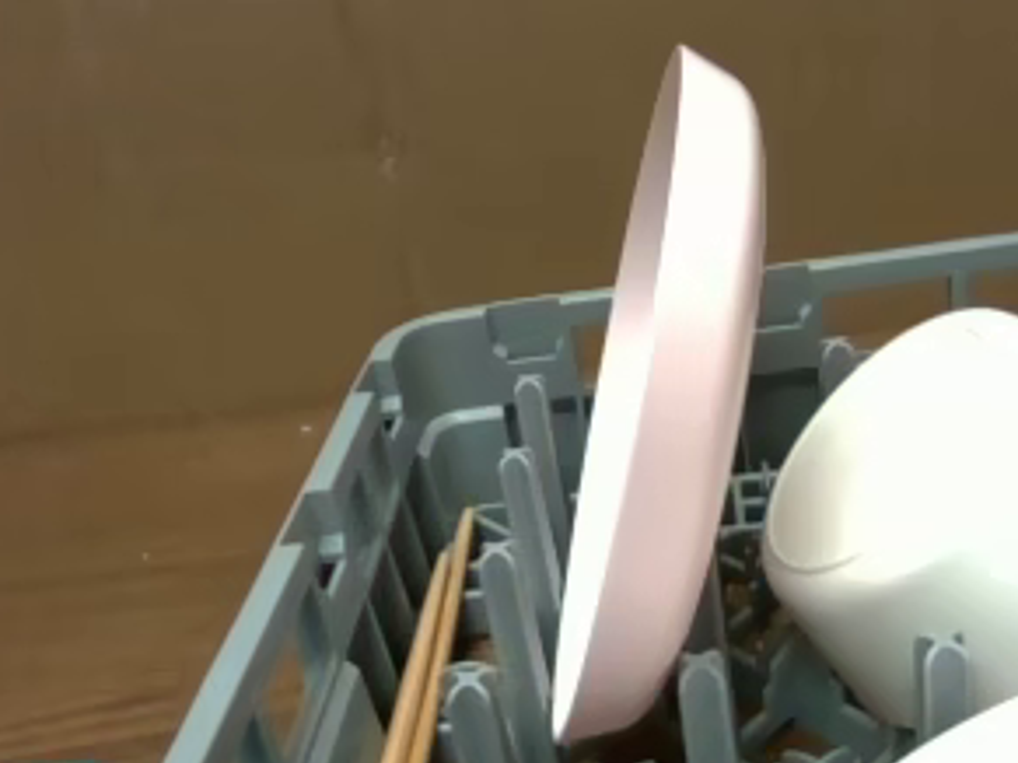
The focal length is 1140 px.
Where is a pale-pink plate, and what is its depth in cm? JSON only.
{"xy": [687, 288], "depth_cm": 22.2}
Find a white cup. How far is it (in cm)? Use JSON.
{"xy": [981, 488], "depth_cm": 26.7}
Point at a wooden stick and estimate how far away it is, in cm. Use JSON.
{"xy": [428, 638], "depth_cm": 38.5}
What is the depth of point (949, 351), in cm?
31.0
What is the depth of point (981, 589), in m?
0.265
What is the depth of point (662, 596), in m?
0.233
